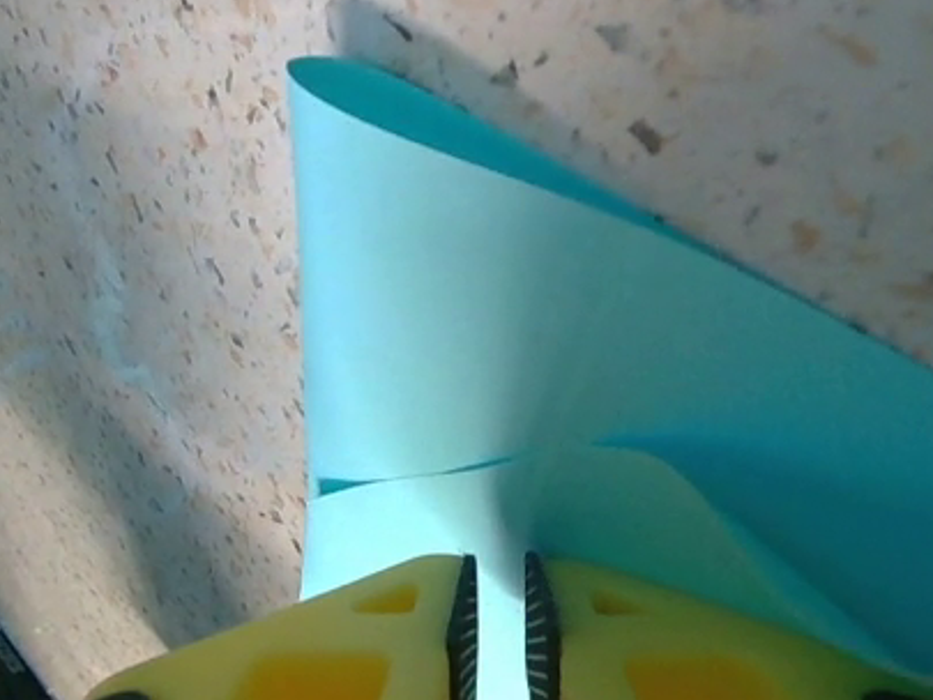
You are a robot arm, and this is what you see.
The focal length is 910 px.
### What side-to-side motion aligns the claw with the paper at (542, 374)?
Right by 0.3 centimetres

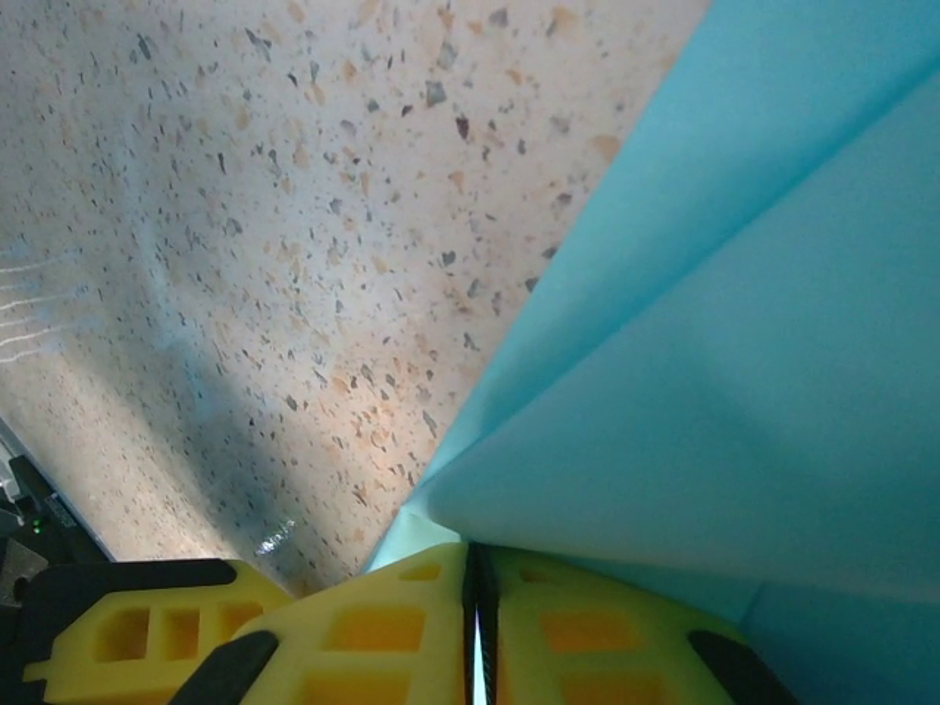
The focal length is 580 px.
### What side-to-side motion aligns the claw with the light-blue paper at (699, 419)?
Right by 2.1 centimetres

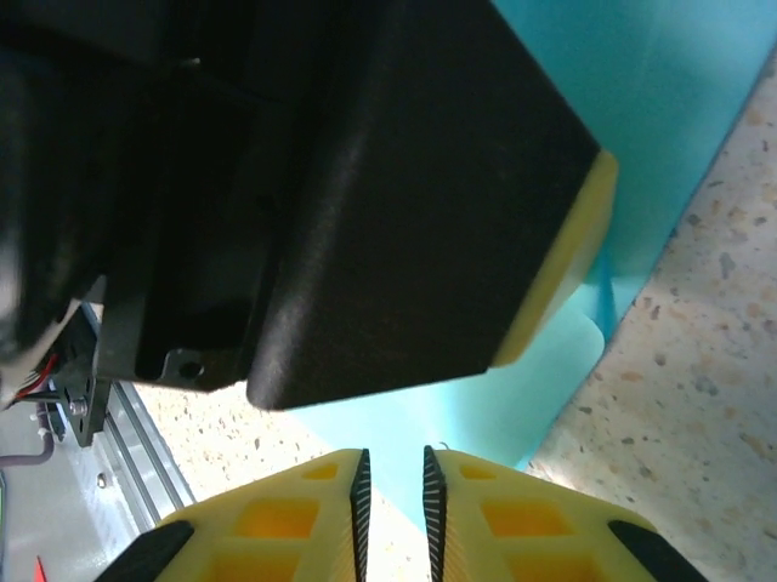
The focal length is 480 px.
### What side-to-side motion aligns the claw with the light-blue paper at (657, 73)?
Right by 5.0 centimetres

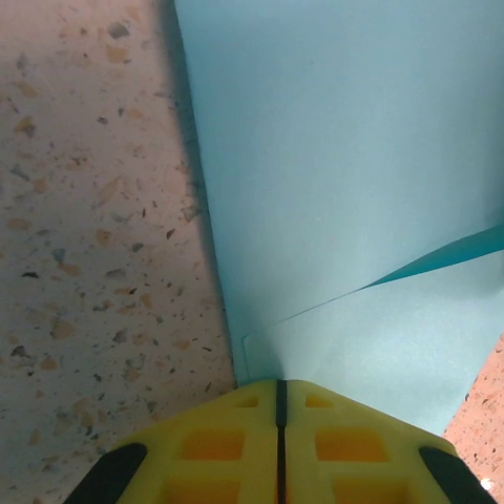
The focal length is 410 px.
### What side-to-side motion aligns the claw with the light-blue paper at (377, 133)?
Right by 2.0 centimetres

